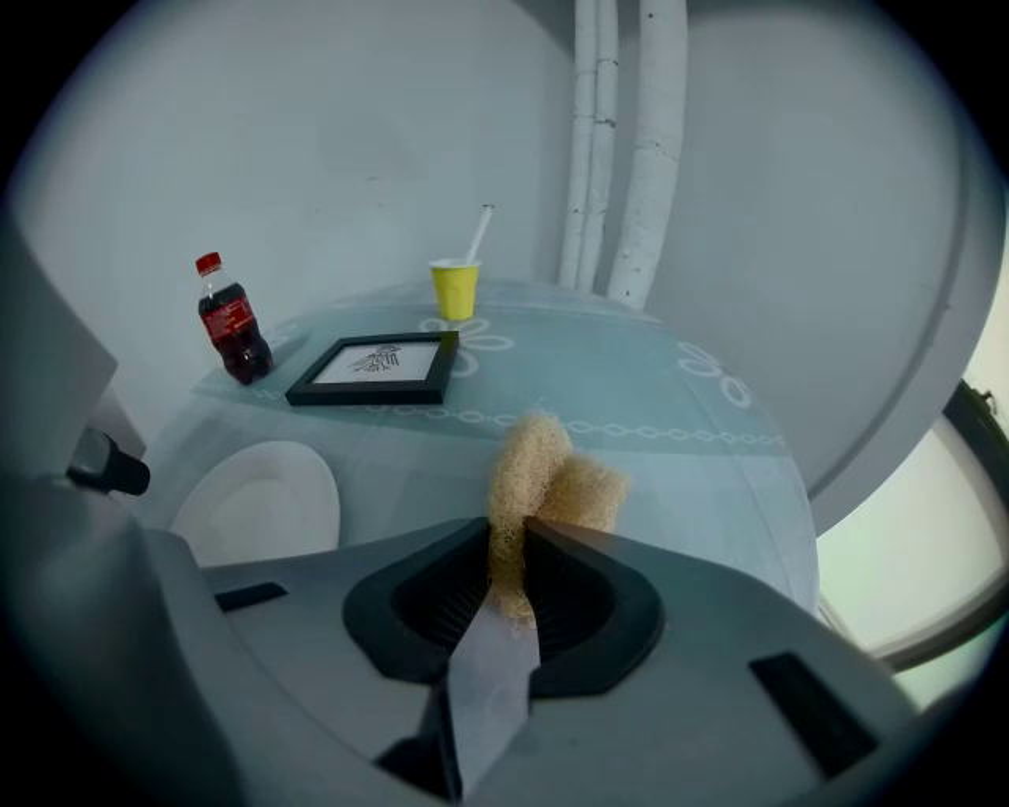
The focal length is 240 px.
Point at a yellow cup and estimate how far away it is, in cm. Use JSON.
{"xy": [453, 278], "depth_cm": 28.4}
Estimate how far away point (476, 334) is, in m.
0.290
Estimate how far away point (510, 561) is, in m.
0.099
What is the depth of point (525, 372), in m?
0.227
